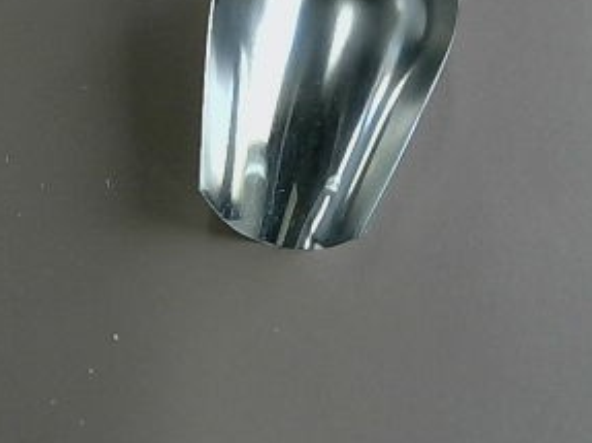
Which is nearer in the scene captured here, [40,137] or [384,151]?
[384,151]

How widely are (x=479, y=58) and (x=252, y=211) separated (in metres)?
0.12

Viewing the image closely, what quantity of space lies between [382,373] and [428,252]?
0.171 ft

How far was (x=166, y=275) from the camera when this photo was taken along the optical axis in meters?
0.40

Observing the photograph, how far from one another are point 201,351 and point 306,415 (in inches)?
1.94

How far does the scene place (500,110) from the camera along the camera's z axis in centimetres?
39.9

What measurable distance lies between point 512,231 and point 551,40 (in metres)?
0.09

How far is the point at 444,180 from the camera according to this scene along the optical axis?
0.40m

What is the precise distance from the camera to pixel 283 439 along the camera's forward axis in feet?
1.28

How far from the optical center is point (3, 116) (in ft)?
1.32

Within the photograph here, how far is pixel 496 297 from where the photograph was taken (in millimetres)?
394

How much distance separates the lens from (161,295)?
0.40 meters

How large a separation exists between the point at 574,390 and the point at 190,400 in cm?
15.4

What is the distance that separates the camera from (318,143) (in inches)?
14.92

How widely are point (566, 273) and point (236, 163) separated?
0.468 ft

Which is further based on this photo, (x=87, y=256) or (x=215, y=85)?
(x=87, y=256)

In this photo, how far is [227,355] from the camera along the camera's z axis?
15.50 inches

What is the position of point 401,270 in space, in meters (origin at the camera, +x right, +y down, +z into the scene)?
(0.043, 0.020, 0.395)

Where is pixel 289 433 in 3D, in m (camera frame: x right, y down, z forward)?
(-0.002, 0.084, 0.391)

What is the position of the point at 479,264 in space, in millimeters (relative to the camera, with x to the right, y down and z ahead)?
(75, 18, 395)

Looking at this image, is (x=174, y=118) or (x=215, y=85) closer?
(x=215, y=85)
